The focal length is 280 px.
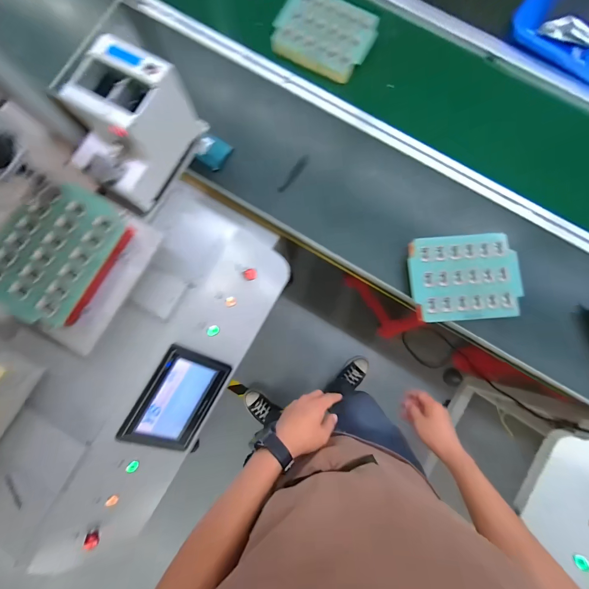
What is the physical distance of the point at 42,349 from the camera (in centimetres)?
46.0

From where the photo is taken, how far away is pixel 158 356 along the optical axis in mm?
529

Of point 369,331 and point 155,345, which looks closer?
point 155,345

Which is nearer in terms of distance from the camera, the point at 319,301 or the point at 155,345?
the point at 155,345

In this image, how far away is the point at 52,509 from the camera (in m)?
0.496

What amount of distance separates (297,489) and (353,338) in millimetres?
1056

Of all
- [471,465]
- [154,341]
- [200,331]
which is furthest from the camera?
[200,331]

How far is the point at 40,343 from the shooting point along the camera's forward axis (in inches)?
18.13

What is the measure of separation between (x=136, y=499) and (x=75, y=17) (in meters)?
1.452

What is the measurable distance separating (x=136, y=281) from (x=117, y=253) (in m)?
0.054

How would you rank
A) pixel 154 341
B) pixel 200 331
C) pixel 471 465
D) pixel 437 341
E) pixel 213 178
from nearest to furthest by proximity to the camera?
pixel 471 465 < pixel 154 341 < pixel 200 331 < pixel 213 178 < pixel 437 341

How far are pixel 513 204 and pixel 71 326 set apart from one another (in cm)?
93.2

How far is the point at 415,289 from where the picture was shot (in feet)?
1.944

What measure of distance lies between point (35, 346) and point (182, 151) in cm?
42.5

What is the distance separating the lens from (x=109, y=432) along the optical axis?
51.4cm

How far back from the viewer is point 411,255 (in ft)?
2.024

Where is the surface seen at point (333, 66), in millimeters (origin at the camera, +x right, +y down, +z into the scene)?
(95, -559, 690)

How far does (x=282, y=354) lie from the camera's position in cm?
131.2

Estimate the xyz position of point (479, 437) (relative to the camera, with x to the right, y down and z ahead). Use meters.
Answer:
(0.709, 0.549, 1.081)

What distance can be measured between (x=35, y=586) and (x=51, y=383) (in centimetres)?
145.3

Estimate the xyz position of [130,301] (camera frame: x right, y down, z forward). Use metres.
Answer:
(-0.285, 0.011, 0.489)

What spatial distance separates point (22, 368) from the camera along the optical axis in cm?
45.9

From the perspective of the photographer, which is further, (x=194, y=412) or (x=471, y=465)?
(x=194, y=412)
